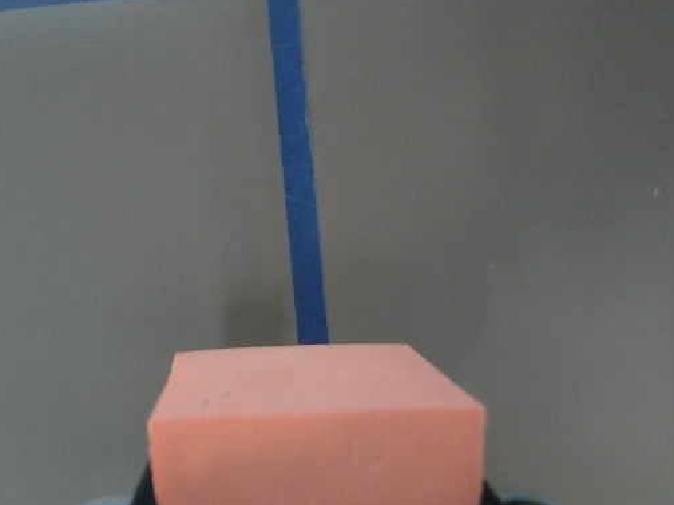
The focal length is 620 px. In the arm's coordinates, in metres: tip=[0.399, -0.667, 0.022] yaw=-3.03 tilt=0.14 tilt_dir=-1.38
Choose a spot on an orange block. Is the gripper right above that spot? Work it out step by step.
Orange block: at (309, 448)
Where the gripper would land: (300, 456)
Gap right in the picture ≈ 0.000 m
Gap up in the picture ≈ 0.017 m
Picture right, in the arm's axes = (cos(yaw), sin(yaw)) = (cos(-3.03), sin(-3.03)) = (-0.994, -0.111)
Picture up, in the arm's axes = (-sin(yaw), cos(yaw)) = (0.111, -0.994)
Move = gap right × picture right + gap up × picture up = 0.000 × (-0.994, -0.111) + 0.017 × (0.111, -0.994) = (0.002, -0.017) m
Target = tip + move = (0.399, -0.667) + (0.002, -0.017) = (0.401, -0.684) m
Distance to move = √(0.002² + (-0.017)²) = 0.017 m
Lined up (within 0.02 m)? 0.017 < 0.02, so yes
